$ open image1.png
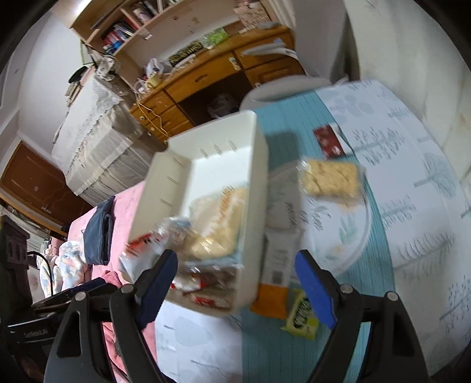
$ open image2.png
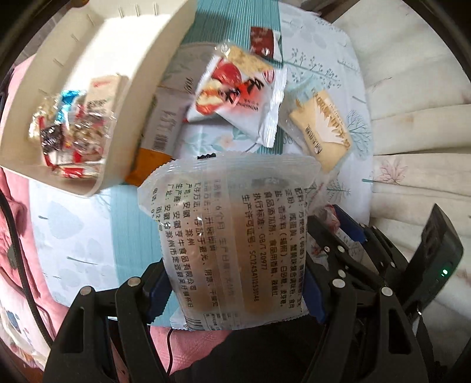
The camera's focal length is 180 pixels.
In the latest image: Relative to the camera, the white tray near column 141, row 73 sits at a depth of 0.131 metres.
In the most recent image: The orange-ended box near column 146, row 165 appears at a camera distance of 0.197 metres.
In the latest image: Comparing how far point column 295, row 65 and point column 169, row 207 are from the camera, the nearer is point column 169, row 207.
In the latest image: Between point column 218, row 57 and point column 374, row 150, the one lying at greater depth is point column 374, row 150.
